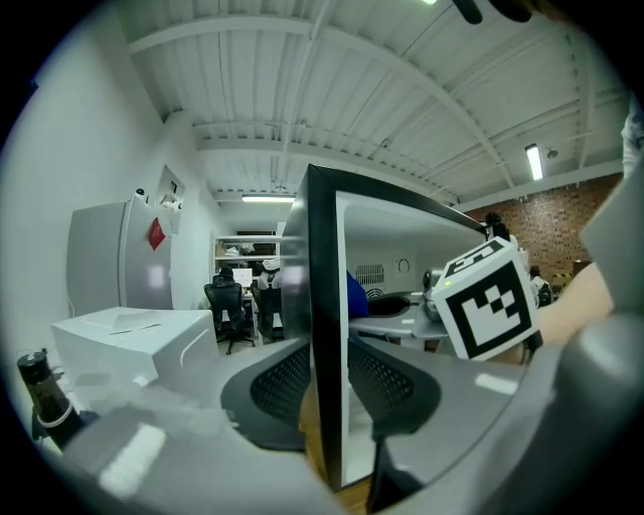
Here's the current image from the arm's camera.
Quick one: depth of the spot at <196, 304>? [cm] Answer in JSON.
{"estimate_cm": 183.7}
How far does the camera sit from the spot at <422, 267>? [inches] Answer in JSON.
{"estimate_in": 16.0}
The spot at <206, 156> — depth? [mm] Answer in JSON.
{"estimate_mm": 1711}
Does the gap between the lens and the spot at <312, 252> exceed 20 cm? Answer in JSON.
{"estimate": false}
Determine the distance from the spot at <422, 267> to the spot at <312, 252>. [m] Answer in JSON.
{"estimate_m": 0.420}
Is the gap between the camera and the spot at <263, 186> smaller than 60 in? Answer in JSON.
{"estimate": false}
